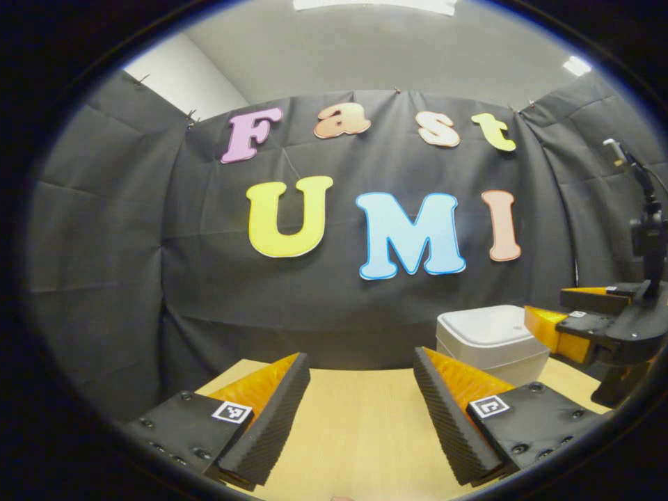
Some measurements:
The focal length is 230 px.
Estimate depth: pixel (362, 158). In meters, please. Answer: approximately 0.838 meters
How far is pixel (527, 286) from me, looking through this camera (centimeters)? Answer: approximately 67.9 centimeters
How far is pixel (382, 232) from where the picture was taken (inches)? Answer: approximately 29.8 inches
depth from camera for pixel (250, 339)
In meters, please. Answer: approximately 0.773 meters
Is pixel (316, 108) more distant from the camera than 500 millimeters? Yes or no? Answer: yes
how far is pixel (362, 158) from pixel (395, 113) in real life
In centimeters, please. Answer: approximately 35.8 centimeters
